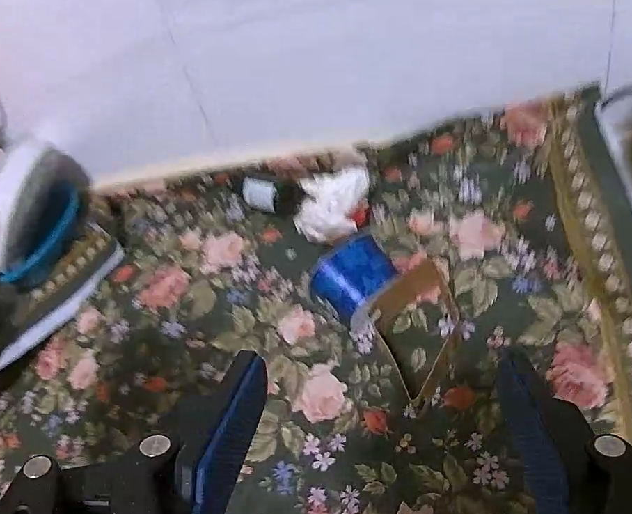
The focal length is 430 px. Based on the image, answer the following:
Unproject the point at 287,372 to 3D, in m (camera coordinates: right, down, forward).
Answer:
(-0.024, 0.091, 0.328)

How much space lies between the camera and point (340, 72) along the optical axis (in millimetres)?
394

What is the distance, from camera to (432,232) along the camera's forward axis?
391 mm

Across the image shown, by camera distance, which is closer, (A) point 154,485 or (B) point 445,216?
(A) point 154,485

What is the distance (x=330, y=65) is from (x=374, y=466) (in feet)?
1.164

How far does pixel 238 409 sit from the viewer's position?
95 mm

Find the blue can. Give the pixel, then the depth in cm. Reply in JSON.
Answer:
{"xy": [353, 274], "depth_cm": 30.5}

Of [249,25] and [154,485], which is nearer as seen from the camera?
[154,485]

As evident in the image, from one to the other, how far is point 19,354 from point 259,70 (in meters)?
0.407

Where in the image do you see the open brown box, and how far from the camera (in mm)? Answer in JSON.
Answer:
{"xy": [426, 330], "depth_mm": 322}

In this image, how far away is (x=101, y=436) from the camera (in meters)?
0.323

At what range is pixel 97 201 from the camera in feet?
1.780

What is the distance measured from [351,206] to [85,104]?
1.213 ft

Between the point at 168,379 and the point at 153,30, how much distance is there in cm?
34.7

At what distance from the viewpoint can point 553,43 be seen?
1.047 ft

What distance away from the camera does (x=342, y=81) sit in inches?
15.77

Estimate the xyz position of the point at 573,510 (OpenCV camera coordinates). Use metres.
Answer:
(0.044, 0.046, 0.055)

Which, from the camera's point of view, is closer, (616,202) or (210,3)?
(616,202)

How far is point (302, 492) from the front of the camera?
0.850ft
